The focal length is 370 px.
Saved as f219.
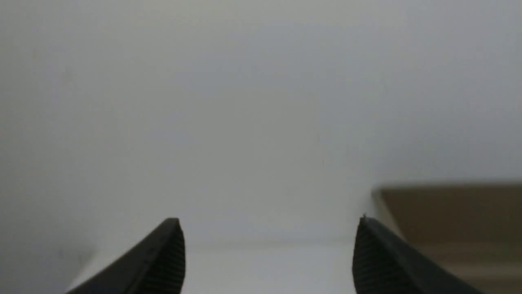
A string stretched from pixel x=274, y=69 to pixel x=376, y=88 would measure 0.156 m.
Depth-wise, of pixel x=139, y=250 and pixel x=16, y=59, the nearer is pixel x=139, y=250.
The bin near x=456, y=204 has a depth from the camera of 0.576 m.
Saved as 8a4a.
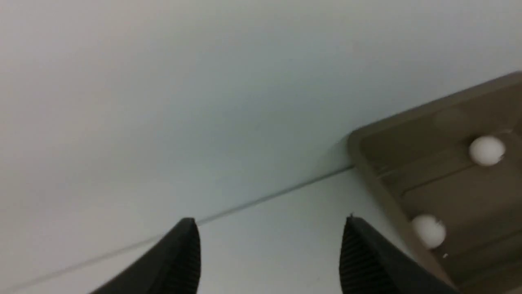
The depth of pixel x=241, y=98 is 0.301 m.
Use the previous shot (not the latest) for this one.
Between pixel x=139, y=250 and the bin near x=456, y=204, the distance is 0.590 m.
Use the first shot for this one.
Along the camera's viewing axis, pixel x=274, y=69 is 0.539 m out.
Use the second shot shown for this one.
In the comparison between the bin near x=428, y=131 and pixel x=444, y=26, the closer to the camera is pixel x=444, y=26.
